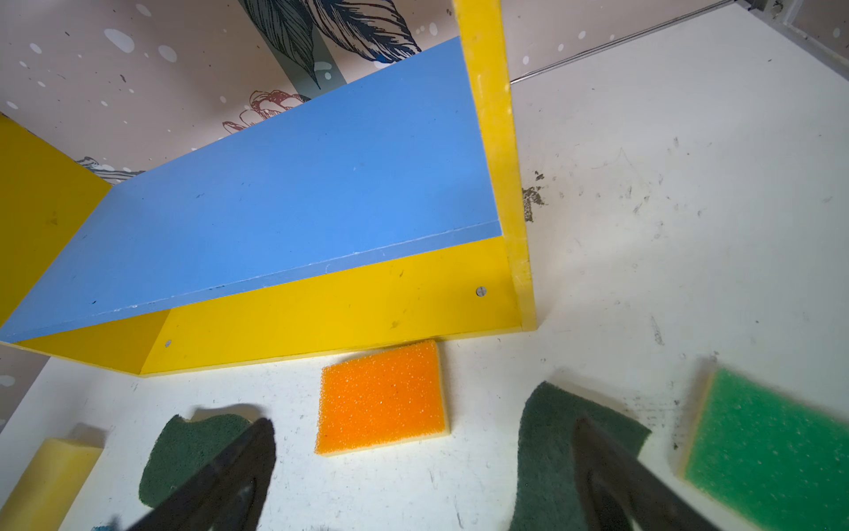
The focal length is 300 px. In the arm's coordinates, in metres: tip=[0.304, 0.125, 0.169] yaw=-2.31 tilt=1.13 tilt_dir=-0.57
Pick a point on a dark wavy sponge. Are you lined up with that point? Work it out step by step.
Dark wavy sponge: pixel (544, 451)
Where the gripper would land if lowered vertically: (497, 469)
Gap right in the image: about 0.034 m
Gap up in the image: about 0.007 m
Image right, in the arm's axes = (cos(yaw), sin(yaw)) = (cos(-2.31), sin(-2.31)) = (-0.674, -0.739)
Image up, in the arm's axes = (-sin(yaw), cos(yaw)) = (0.739, -0.674)
Move = gap right * image right + gap up * image up = 0.034 * (-0.674, -0.739) + 0.007 * (0.739, -0.674) = (-0.018, -0.030) m
Goal = tip + move = (0.304, 0.125) + (-0.018, -0.030) = (0.286, 0.095) m
Distance to move = sqrt((-0.018)^2 + (-0.030)^2) = 0.035 m
Lined up (within 0.02 m)? 0.035 >= 0.02, so no
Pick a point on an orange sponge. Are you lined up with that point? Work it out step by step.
Orange sponge: pixel (384, 398)
Where the gripper would land if lowered vertically: (497, 469)
Gap right in the image: about -0.085 m
Gap up in the image: about 0.047 m
Image right, in the arm's axes = (cos(yaw), sin(yaw)) = (cos(-2.31), sin(-2.31)) = (-0.674, -0.739)
Image up, in the arm's axes = (-sin(yaw), cos(yaw)) = (0.739, -0.674)
Move = gap right * image right + gap up * image up = -0.085 * (-0.674, -0.739) + 0.047 * (0.739, -0.674) = (0.092, 0.031) m
Goal = tip + move = (0.304, 0.125) + (0.092, 0.031) = (0.396, 0.156) m
Distance to move = sqrt(0.092^2 + 0.031^2) = 0.097 m
Lined up (within 0.02 m)? 0.097 >= 0.02, so no
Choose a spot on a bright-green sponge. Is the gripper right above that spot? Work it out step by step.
Bright-green sponge: pixel (772, 446)
Where the gripper would land if lowered vertically: (497, 469)
Gap right in the image: about 0.152 m
Gap up in the image: about 0.006 m
Image right, in the arm's axes = (cos(yaw), sin(yaw)) = (cos(-2.31), sin(-2.31)) = (-0.674, -0.739)
Image up, in the arm's axes = (-sin(yaw), cos(yaw)) = (0.739, -0.674)
Move = gap right * image right + gap up * image up = 0.152 * (-0.674, -0.739) + 0.006 * (0.739, -0.674) = (-0.098, -0.116) m
Goal = tip + move = (0.304, 0.125) + (-0.098, -0.116) = (0.206, 0.009) m
Distance to move = sqrt((-0.098)^2 + (-0.116)^2) = 0.152 m
Lined up (within 0.02 m)? 0.152 >= 0.02, so no
